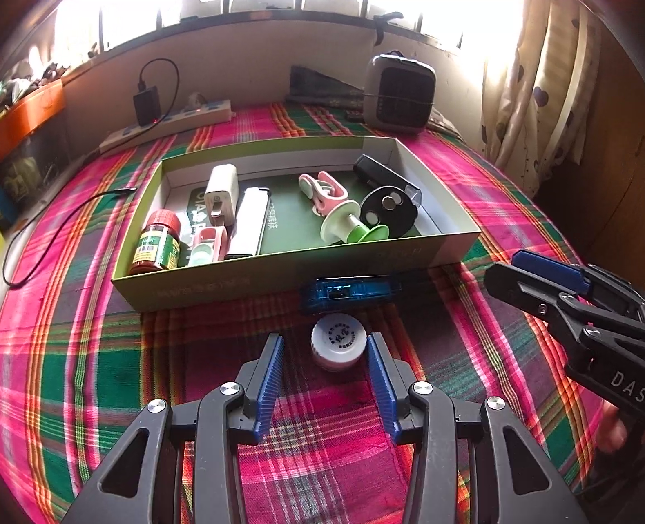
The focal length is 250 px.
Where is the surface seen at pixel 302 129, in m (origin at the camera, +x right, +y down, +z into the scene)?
(-0.027, -0.183, 0.313)

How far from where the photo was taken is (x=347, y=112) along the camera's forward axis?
0.417 m

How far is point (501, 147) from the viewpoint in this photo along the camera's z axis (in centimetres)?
42.7

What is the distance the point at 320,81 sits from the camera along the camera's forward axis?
1.334ft

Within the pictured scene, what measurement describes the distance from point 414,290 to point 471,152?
378 mm

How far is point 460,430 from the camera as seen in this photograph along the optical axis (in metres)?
0.059

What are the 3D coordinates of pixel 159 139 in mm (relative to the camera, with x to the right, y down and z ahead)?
(-271, -208, 320)

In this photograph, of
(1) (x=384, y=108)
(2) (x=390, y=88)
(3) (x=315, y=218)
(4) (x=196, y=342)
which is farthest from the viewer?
(1) (x=384, y=108)

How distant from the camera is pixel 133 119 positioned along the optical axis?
353mm

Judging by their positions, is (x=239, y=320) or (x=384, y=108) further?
(x=384, y=108)

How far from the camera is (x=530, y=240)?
0.717 feet

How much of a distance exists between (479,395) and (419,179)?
188mm

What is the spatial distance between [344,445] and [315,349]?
0.051m

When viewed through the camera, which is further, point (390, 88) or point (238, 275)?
point (390, 88)

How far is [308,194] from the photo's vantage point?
204 millimetres

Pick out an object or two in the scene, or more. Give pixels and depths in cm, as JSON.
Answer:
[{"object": "translucent blue plastic gadget", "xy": [347, 293], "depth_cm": 11.9}, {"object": "small white round-capped jar", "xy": [339, 340], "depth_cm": 11.4}]

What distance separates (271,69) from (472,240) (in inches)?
18.93

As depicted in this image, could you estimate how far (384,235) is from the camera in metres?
0.152
